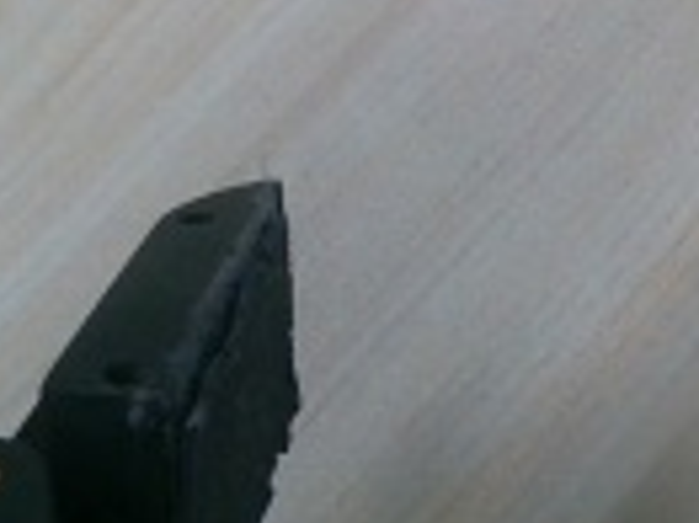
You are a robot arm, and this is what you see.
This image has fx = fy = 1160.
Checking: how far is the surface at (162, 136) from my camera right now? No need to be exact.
0.15 metres.
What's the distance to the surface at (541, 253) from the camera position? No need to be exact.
0.14 metres.
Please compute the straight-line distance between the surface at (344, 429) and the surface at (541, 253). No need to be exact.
0.03 metres.
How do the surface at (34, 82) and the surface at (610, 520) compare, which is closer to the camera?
The surface at (610, 520).
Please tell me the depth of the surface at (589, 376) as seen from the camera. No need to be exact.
0.13 metres.
